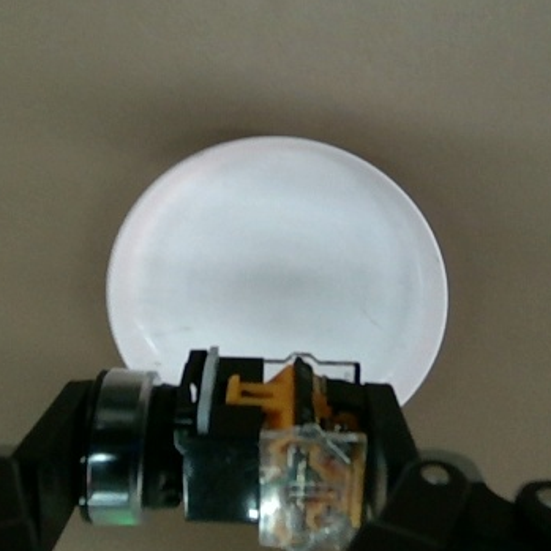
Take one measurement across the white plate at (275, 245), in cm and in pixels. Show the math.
Real size ≈ 17.7 cm
Edges: (114, 250), (443, 277)
Size in the image = √((443 - 114)² + (277 - 250)²) = 330 px
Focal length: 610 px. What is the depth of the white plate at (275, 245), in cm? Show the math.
Distance = focal length × real size / size in the image = 610 × 17.7 / 330 = 32.7 cm
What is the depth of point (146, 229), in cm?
33.4
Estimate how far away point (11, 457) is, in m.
0.116
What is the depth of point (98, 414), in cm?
14.1
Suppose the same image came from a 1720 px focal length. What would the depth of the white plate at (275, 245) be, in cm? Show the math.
Distance = focal length × real size / size in the image = 1720 × 17.7 / 330 = 92.3 cm
